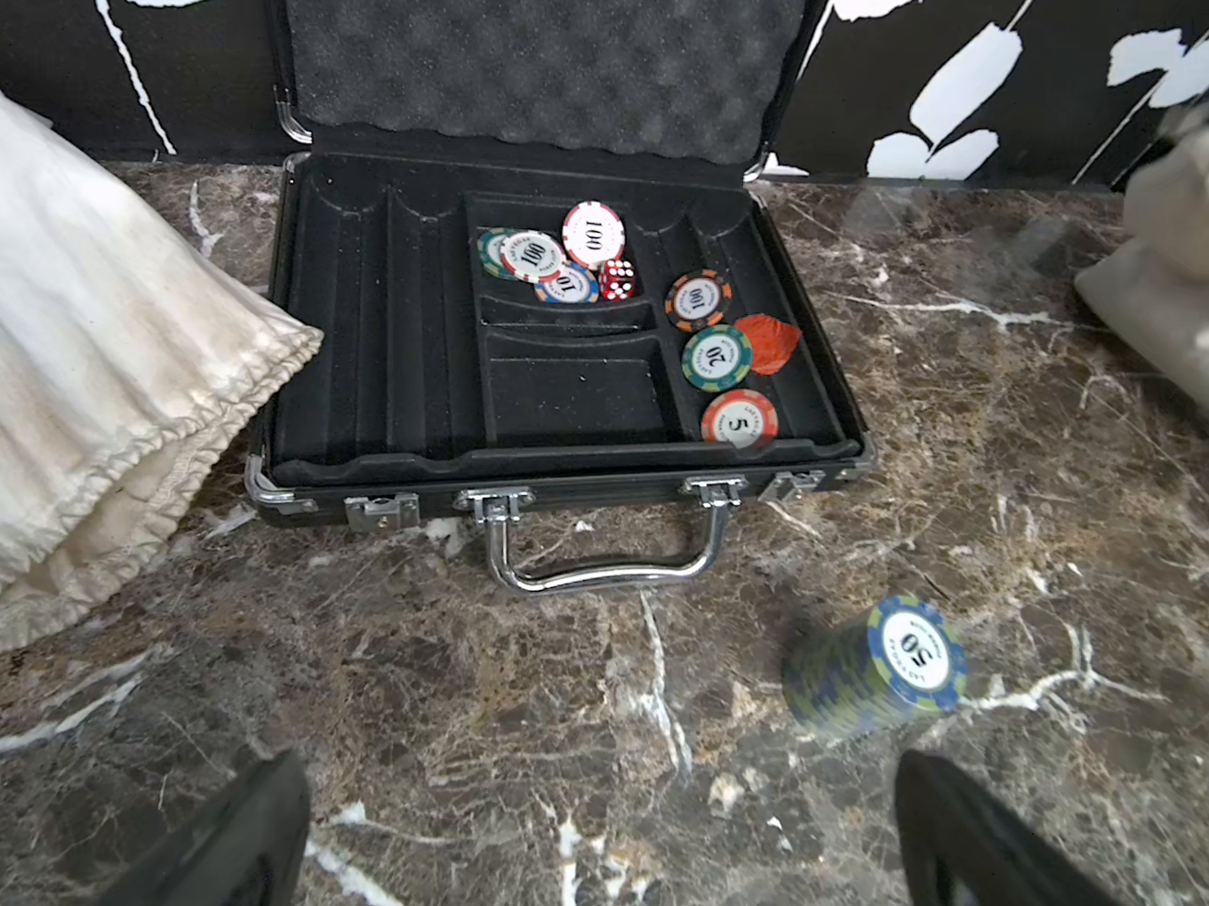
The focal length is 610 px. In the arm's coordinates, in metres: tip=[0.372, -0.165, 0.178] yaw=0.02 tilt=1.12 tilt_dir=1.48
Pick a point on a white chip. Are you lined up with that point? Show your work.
White chip: pixel (590, 226)
Where the gripper would land, going straight down: (500, 860)
Gap right in the picture ≈ 0.026 m
Gap up in the picture ≈ 0.309 m
Picture right, in the arm's axes = (cos(yaw), sin(yaw)) = (cos(0.02), sin(0.02)) = (1.000, 0.020)
Picture up, in the arm's axes = (-sin(yaw), cos(yaw)) = (-0.020, 1.000)
Move = gap right * picture right + gap up * picture up = 0.026 * (1.000, 0.020) + 0.309 * (-0.020, 1.000) = (0.020, 0.310) m
New position = tip + move = (0.372, -0.165) + (0.020, 0.310) = (0.392, 0.145) m
Length of the move = sqrt(0.020^2 + 0.310^2) = 0.311 m
Lined up (within 0.02 m)? 0.311 >= 0.02, so no
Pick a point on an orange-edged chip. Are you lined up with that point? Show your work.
Orange-edged chip: pixel (773, 340)
Where the gripper would land, going straight down: (500, 860)
Gap right in the picture ≈ 0.142 m
Gap up in the picture ≈ 0.250 m
Picture right, in the arm's axes = (cos(yaw), sin(yaw)) = (cos(0.02), sin(0.02)) = (1.000, 0.020)
Picture up, in the arm's axes = (-sin(yaw), cos(yaw)) = (-0.020, 1.000)
Move = gap right * picture right + gap up * picture up = 0.142 * (1.000, 0.020) + 0.250 * (-0.020, 1.000) = (0.137, 0.253) m
New position = tip + move = (0.372, -0.165) + (0.137, 0.253) = (0.509, 0.088) m
Length of the move = sqrt(0.137^2 + 0.253^2) = 0.288 m
Lined up (within 0.02 m)? 0.288 >= 0.02, so no
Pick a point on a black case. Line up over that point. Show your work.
Black case: pixel (524, 61)
Where the gripper would land, going straight down: (500, 860)
Gap right in the picture ≈ -0.026 m (measured in the arm's xy plane; from this camera angle, the point appears right of the landing spot)
Gap up in the picture ≈ 0.346 m
Picture right, in the arm's axes = (cos(yaw), sin(yaw)) = (cos(0.02), sin(0.02)) = (1.000, 0.020)
Picture up, in the arm's axes = (-sin(yaw), cos(yaw)) = (-0.020, 1.000)
Move = gap right * picture right + gap up * picture up = -0.026 * (1.000, 0.020) + 0.346 * (-0.020, 1.000) = (-0.033, 0.345) m
New position = tip + move = (0.372, -0.165) + (-0.033, 0.345) = (0.339, 0.180) m
Length of the move = sqrt((-0.033)^2 + 0.345^2) = 0.347 m
Lined up to begin with (within 0.02 m)? 0.347 >= 0.02, so no
